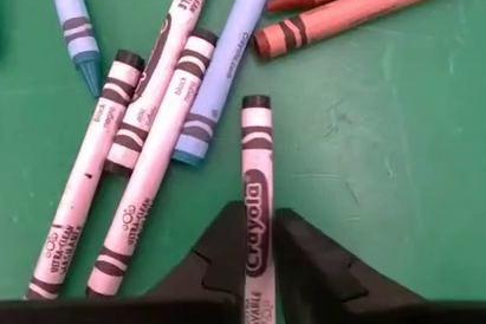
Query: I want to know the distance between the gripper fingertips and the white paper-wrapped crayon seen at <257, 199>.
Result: 8 mm
